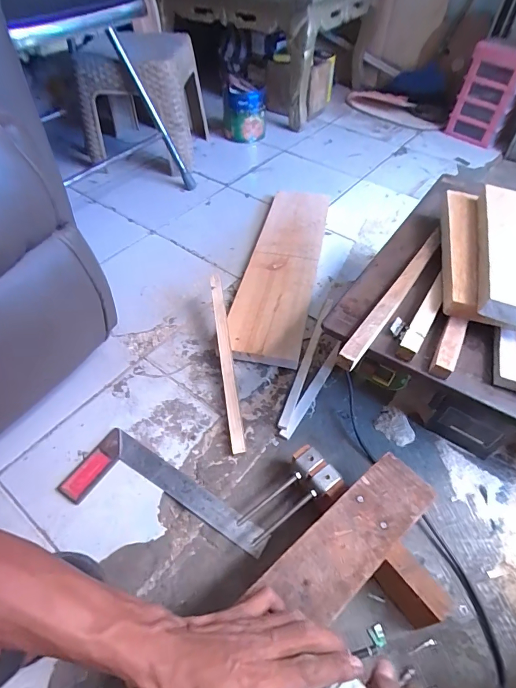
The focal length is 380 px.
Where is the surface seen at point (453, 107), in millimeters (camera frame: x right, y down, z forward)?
(698, -845, 1344)

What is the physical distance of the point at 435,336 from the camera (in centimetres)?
46.3

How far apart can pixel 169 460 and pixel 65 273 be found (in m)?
0.326

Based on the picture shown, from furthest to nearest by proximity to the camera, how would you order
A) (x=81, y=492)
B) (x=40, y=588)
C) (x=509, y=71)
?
(x=509, y=71) → (x=81, y=492) → (x=40, y=588)

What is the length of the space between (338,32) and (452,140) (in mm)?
672

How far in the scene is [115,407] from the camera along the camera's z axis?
26.02 inches

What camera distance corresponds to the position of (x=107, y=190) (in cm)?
120.7

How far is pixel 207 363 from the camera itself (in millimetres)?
724

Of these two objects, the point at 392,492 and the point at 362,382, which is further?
the point at 362,382

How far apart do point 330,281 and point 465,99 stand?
98.7 centimetres

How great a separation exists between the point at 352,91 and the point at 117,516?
1.842 metres

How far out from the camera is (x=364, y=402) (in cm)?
69.2

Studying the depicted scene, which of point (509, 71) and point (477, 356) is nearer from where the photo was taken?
point (477, 356)

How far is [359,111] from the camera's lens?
1.545m

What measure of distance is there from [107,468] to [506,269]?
620mm

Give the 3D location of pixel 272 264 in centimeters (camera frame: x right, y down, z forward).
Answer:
(3.4, -18.5, 87.6)

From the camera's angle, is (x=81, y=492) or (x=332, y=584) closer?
(x=332, y=584)

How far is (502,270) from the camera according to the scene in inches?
17.58

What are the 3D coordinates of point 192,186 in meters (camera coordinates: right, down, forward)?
(-0.200, -0.479, 1.143)

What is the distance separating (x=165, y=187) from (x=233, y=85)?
0.470m

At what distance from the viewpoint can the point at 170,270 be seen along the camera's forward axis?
2.961 feet

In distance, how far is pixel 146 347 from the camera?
0.753m

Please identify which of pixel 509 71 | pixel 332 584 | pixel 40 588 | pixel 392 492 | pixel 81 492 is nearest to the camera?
pixel 40 588
